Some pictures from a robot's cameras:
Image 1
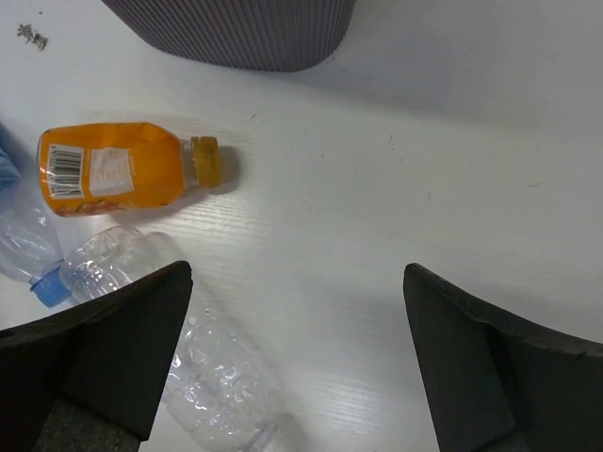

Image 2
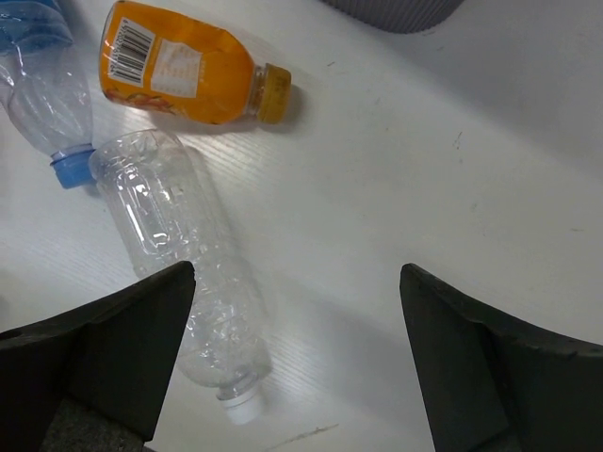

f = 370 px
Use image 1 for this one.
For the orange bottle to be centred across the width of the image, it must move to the right.
